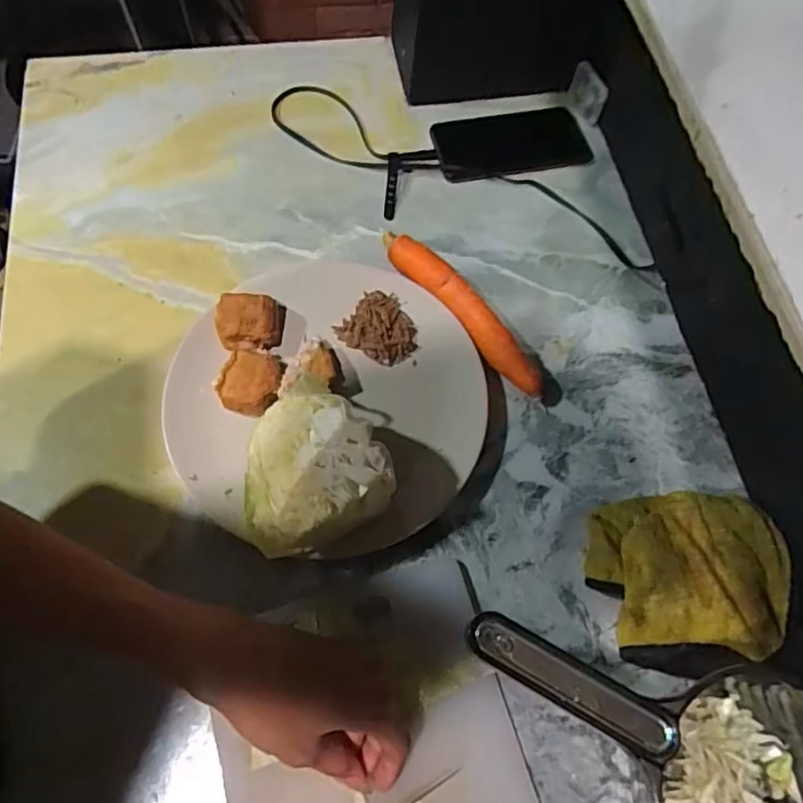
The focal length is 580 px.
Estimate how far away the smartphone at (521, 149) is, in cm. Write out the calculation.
Opposite edges: (436, 154), (583, 134)
Physical size across the view ≈ 15.2 cm
Size in the image = √((583 - 436)² + (154 - 134)²) = 148 px
Depth = focal length × physical size / size in the image = 580 × 15.2 / 148 = 59.6 cm
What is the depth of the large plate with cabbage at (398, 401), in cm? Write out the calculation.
Opposite edges: (161, 409), (489, 409)
Physical size across the view ≈ 25.1 cm
Size in the image = 489 - 161 = 328 px
Depth = focal length × physical size / size in the image = 580 × 25.1 / 328 = 44.4 cm
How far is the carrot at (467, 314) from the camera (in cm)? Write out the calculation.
Opposite edges: (387, 233), (542, 392)
Physical size across the view ≈ 19.3 cm
Size in the image = √((542 - 387)² + (392 - 233)²) = 222 px
Depth = focal length × physical size / size in the image = 580 × 19.3 / 222 = 50.4 cm
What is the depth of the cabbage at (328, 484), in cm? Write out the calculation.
Opposite edges: (309, 392), (309, 552)
Physical size across the view ≈ 11.5 cm
Size in the image = 552 - 392 = 160 px
Depth = focal length × physical size / size in the image = 580 × 11.5 / 160 = 41.7 cm
